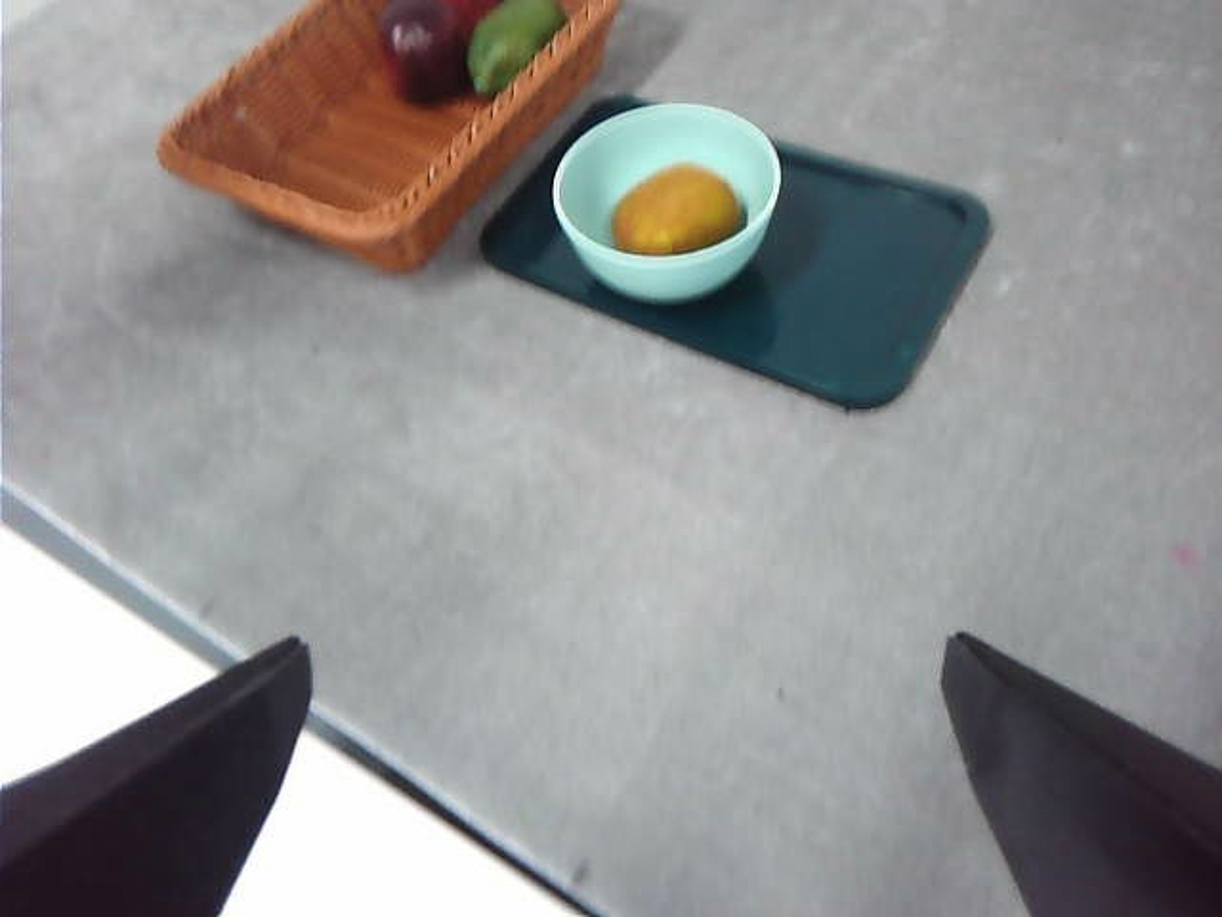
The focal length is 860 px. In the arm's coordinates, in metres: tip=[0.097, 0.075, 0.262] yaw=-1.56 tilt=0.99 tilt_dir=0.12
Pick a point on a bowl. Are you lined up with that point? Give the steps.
Bowl: at (634, 144)
Where the gripper would land if it went straight down: (729, 913)
Offset right in the picture: about -0.025 m
Offset up in the picture: about 0.384 m
Picture right, in the arm's axes = (cos(yaw), sin(yaw)) = (cos(-1.56), sin(-1.56)) = (0.011, -1.000)
Picture up, in the arm's axes = (-sin(yaw), cos(yaw)) = (1.000, 0.011)
Move = offset right * picture right + offset up * picture up = -0.025 * (0.011, -1.000) + 0.384 * (1.000, 0.011) = (0.384, 0.029) m
Target = tip + move = (0.097, 0.075) + (0.384, 0.029) = (0.481, 0.104) m
Length of the move = sqrt(0.384^2 + 0.029^2) = 0.385 m
Lined up (within 0.02 m)? 0.385 >= 0.02, so no
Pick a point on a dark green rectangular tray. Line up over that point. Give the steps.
Dark green rectangular tray: at (854, 277)
Where the gripper would land if it went straight down: (729, 913)
Offset right in the picture: about 0.090 m
Offset up in the picture: about 0.311 m
Picture right, in the arm's axes = (cos(yaw), sin(yaw)) = (cos(-1.56), sin(-1.56)) = (0.011, -1.000)
Picture up, in the arm's axes = (-sin(yaw), cos(yaw)) = (1.000, 0.011)
Move = offset right * picture right + offset up * picture up = 0.090 * (0.011, -1.000) + 0.311 * (1.000, 0.011) = (0.312, -0.087) m
Target = tip + move = (0.097, 0.075) + (0.312, -0.087) = (0.409, -0.012) m
Length of the move = sqrt(0.312^2 + (-0.087)^2) = 0.324 m
Already lined up (within 0.02 m)? 0.324 >= 0.02, so no
